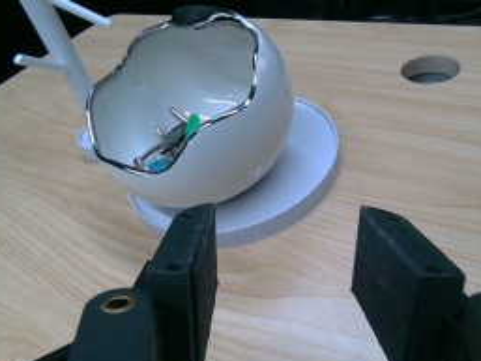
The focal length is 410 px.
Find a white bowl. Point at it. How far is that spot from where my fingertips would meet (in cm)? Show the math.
Where the fingertips would meet: pixel (286, 248), depth: about 11.2 cm
White bowl: pixel (201, 72), depth: about 30.8 cm
Ahead = object depth - fingertip depth = 30.8 - 11.2 = 19.6 cm
Right of the fingertips: about -4.9 cm
Down from the fingertips: about -12.2 cm
Distance = sqrt(ahead^2 + right^2 + down^2) = sqrt(19.6^2 + (-4.9)^2 + (-12.2)^2) = 23.6 cm
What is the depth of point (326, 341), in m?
0.215
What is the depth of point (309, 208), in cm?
27.6
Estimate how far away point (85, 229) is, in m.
0.320
